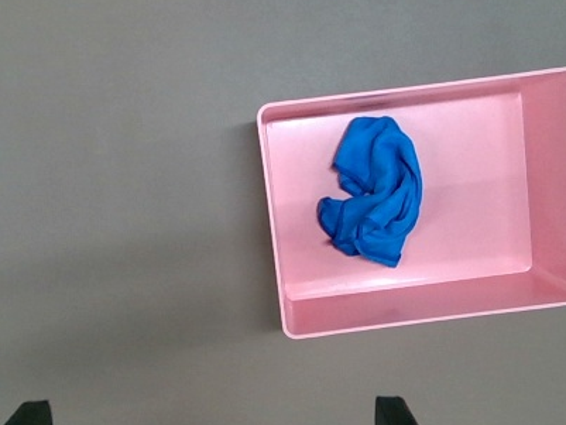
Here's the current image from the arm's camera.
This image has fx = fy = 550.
pixel 453,154 distance from lens (cm) = 64.8
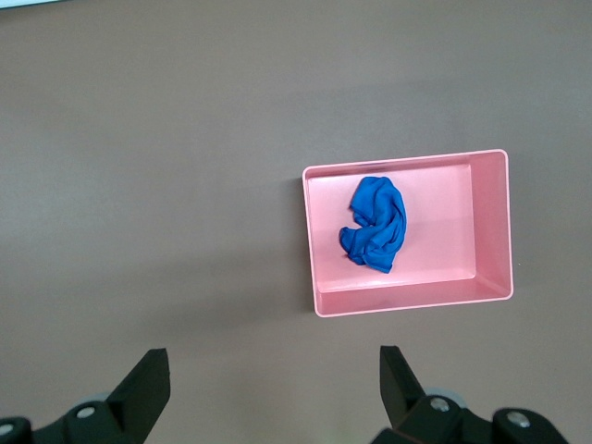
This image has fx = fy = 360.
pixel 235,242 distance from lens (cm) = 65.5
